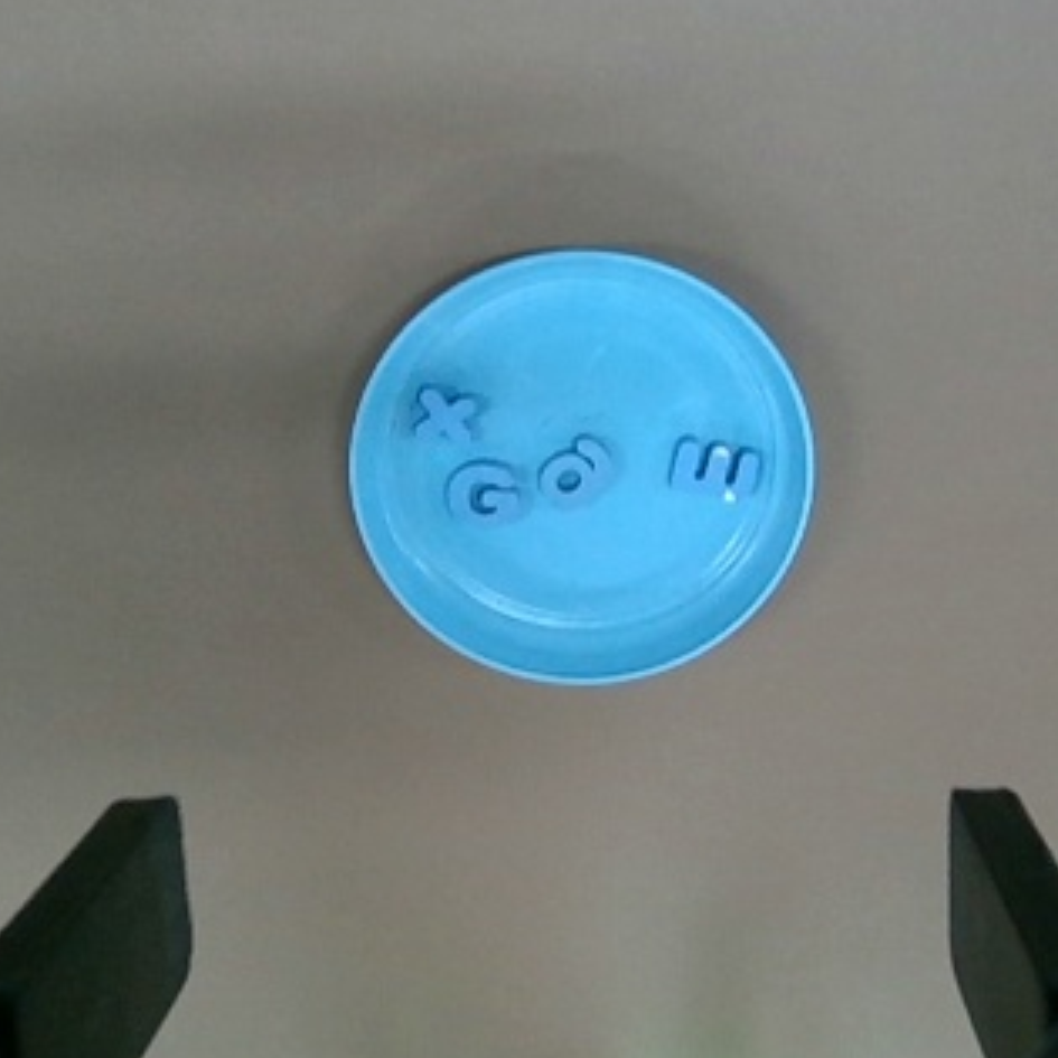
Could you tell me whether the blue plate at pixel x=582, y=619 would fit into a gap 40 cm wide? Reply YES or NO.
YES
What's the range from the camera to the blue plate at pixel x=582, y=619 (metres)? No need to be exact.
0.59 m
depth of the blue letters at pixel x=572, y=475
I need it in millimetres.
572 mm
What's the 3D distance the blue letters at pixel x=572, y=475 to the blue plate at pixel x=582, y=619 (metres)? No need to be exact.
0.07 m
